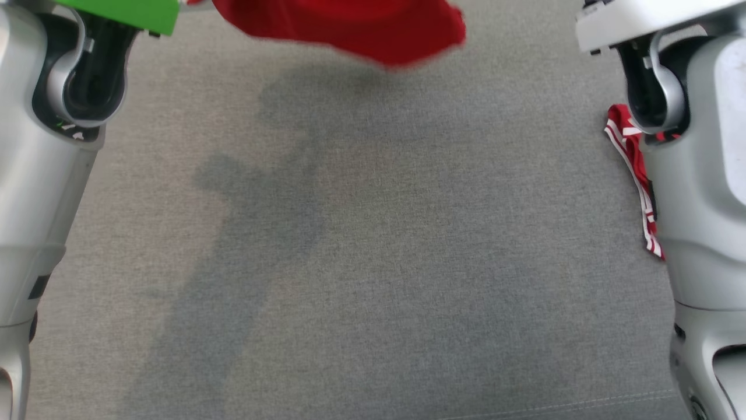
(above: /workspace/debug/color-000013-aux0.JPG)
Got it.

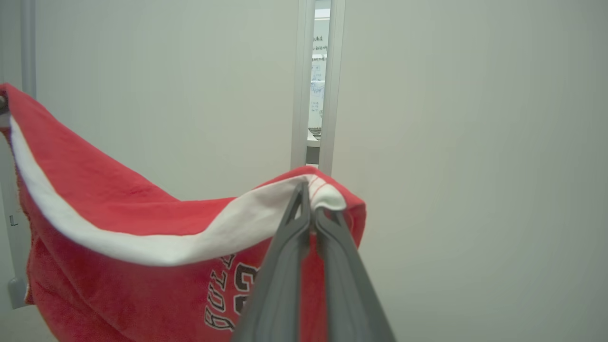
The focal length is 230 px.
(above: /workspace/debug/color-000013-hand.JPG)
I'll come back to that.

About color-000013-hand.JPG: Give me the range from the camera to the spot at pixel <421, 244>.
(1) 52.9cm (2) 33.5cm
(1)
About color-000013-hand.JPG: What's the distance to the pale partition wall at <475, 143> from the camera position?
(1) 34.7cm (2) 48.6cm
(2)
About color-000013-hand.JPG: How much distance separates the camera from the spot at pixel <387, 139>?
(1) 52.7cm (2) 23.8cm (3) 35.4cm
(1)
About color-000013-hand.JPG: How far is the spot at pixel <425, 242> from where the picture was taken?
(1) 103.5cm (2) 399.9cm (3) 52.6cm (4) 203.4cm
(3)
